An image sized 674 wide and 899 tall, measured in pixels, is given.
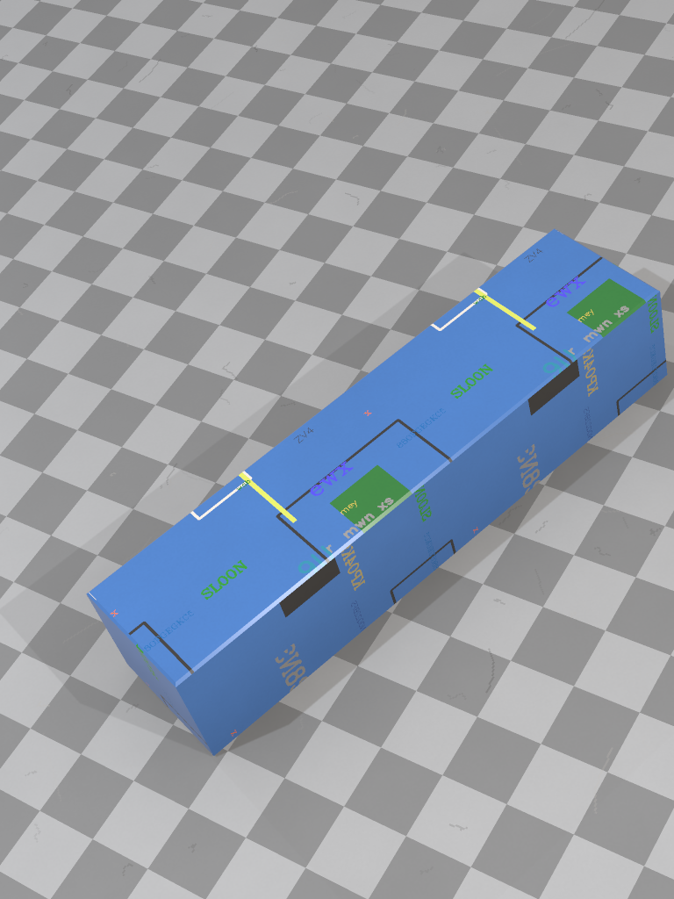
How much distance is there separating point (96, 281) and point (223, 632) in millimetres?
205

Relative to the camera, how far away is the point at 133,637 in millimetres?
439

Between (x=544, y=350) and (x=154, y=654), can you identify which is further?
(x=544, y=350)

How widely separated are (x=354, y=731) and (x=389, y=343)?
0.486 feet

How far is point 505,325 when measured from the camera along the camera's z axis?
484mm

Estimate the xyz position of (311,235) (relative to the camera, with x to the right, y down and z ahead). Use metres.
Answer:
(-0.009, -0.078, 0.587)

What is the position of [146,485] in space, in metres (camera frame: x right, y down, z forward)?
(-0.062, 0.012, 0.527)

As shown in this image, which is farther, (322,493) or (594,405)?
(594,405)

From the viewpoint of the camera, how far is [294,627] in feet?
1.470

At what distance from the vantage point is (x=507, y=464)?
18.72 inches

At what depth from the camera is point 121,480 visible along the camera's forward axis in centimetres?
53.1

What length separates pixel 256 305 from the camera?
1.870ft

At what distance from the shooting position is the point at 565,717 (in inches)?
17.33

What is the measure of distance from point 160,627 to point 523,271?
0.158 metres

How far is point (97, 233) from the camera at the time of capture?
0.614 m

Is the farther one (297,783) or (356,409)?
(356,409)

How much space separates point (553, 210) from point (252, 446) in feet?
0.457

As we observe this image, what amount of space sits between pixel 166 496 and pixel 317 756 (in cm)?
11.3

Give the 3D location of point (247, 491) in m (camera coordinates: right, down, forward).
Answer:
(-0.026, 0.012, 0.464)

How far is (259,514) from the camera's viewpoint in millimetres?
458
